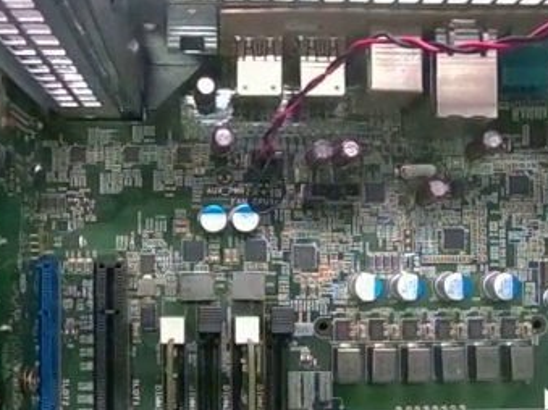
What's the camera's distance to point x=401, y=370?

0.193 metres.

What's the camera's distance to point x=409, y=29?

0.177 metres.

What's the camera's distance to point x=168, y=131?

0.194 metres.

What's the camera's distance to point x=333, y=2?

0.165 metres.

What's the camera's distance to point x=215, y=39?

0.172 metres.

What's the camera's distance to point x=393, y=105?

0.187 metres.

